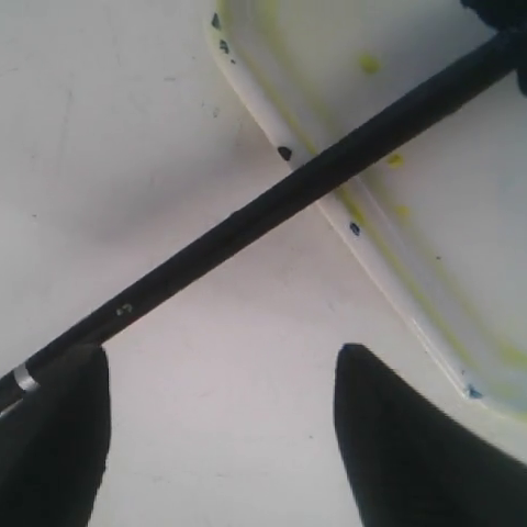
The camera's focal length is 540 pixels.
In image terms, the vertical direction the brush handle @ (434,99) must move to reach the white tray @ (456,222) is down.
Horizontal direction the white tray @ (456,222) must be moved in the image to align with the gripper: left.
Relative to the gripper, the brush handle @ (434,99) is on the right.
